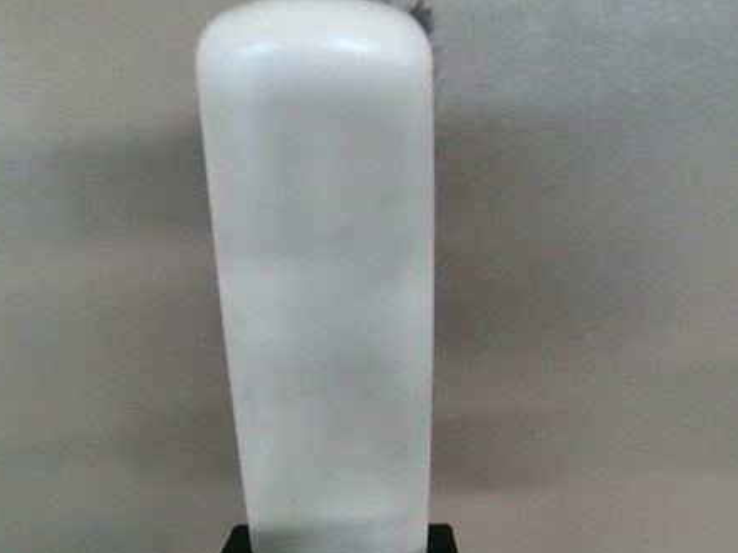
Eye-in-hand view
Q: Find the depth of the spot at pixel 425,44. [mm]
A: Approximately 114 millimeters.
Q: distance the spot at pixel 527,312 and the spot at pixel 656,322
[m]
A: About 0.038 meters, straight-line.
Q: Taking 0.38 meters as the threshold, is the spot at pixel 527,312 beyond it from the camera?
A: No.
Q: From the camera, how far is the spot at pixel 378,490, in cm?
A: 12.3 centimeters.
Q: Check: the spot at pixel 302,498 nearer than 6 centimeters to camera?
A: No.
